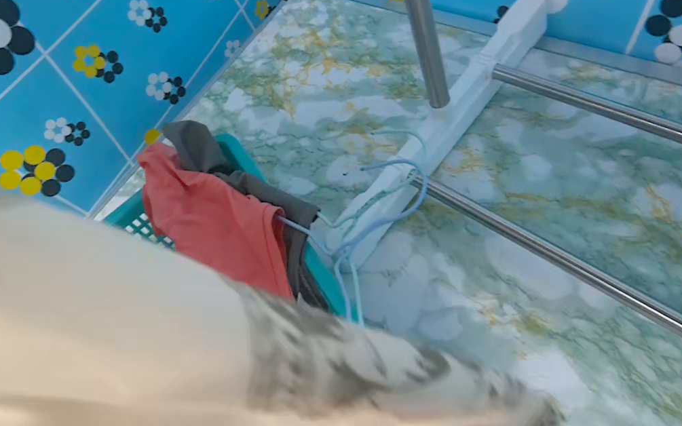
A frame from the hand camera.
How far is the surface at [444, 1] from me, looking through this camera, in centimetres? 66.4 centimetres
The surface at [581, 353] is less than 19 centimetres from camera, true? No
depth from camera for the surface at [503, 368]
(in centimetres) 41.3 centimetres
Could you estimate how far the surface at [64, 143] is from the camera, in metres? 0.685 metres
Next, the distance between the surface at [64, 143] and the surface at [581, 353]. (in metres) 0.728 metres
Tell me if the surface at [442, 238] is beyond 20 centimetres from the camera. Yes
